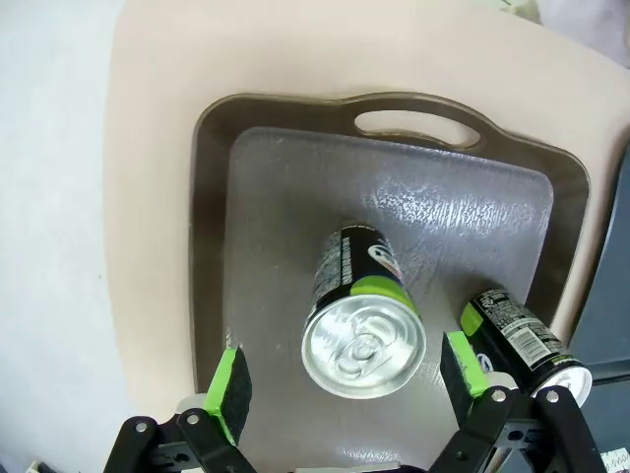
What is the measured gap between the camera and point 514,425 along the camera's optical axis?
0.272ft

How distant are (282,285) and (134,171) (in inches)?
5.73

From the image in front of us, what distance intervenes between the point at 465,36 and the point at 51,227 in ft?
1.250

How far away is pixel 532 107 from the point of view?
220 mm

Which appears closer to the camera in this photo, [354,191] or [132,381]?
[354,191]

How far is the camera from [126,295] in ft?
0.928

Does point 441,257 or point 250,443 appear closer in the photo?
point 441,257

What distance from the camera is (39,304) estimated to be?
0.300 metres

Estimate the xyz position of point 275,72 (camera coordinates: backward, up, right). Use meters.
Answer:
(-0.224, 0.115, -0.027)

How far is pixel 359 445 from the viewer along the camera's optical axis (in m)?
0.320

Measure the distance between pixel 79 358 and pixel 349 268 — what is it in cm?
33.3

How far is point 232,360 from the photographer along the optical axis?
0.119 metres

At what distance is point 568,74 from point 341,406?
1.134 ft

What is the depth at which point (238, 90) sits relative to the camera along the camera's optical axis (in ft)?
0.752

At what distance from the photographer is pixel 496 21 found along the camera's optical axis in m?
0.202

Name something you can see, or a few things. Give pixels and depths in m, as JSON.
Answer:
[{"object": "green-marked can", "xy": [362, 340], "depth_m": 0.140}]

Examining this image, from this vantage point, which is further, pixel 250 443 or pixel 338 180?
pixel 250 443

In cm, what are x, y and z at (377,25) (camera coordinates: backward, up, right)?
(-21.1, 14.8, 4.3)
